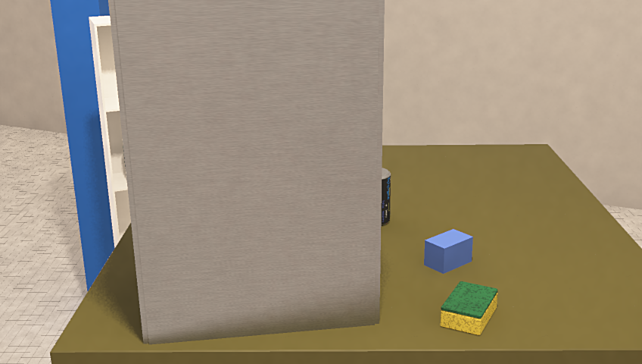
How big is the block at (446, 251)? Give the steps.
Physical span ≈ 9.7 cm
Edges: (424, 260), (472, 241)
Span in pixels = √((472 − 424)² + (260 − 241)²) = 52 px
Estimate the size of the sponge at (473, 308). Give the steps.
Physical span ≈ 7.9 cm
Edges: (444, 301), (492, 313)
Span in pixels = √((492 − 444)² + (313 − 301)²) = 49 px
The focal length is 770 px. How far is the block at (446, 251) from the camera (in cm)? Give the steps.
Distance from the camera = focal length × physical span / span in pixels = 770 × 9.7 / 52 = 143.6 cm
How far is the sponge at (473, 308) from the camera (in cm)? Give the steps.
Distance from the camera = focal length × physical span / span in pixels = 770 × 7.9 / 49 = 124.1 cm
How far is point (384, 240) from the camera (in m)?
1.541
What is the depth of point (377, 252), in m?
1.196
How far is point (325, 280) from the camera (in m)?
1.195
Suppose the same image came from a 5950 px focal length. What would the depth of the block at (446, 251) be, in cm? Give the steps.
Distance from the camera = focal length × physical span / span in pixels = 5950 × 9.7 / 52 = 1109.9 cm
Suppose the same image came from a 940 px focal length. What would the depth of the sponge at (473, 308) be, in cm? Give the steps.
Distance from the camera = focal length × physical span / span in pixels = 940 × 7.9 / 49 = 151.6 cm
